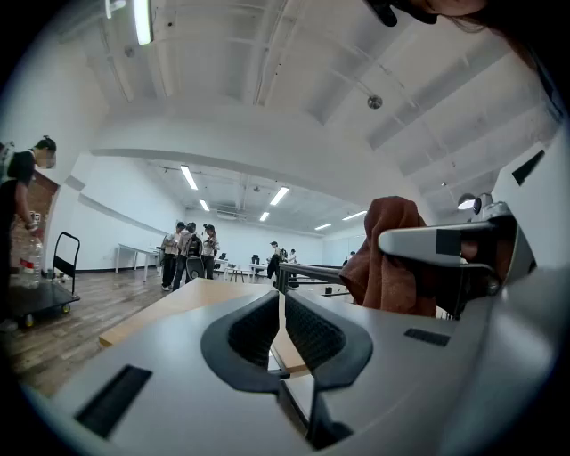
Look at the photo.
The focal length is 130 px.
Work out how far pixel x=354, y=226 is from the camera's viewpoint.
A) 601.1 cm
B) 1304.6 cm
A
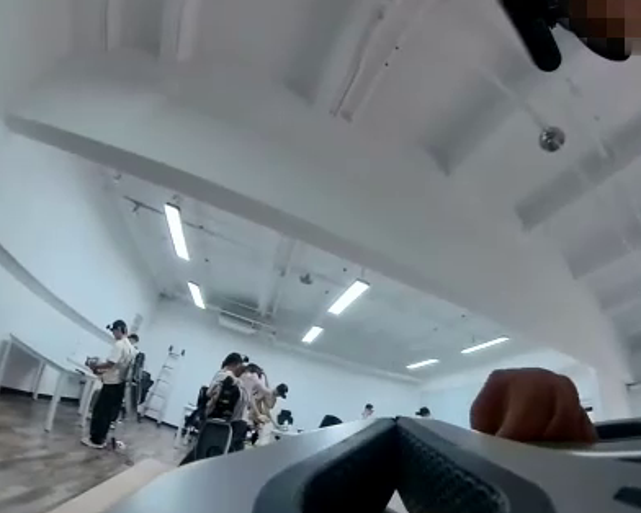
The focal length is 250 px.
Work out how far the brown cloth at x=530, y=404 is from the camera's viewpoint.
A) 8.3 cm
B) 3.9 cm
A
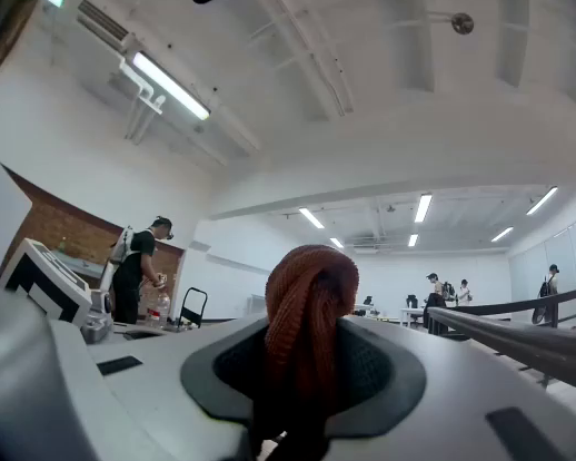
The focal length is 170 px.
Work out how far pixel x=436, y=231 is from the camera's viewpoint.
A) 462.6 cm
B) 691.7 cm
A
